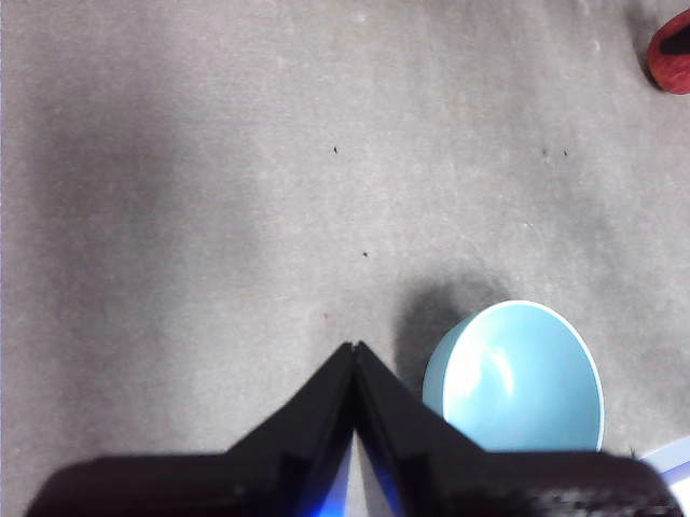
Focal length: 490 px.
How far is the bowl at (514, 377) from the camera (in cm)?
32.2
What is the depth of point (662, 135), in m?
0.486
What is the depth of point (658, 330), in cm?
43.0
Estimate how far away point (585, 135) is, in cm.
43.8
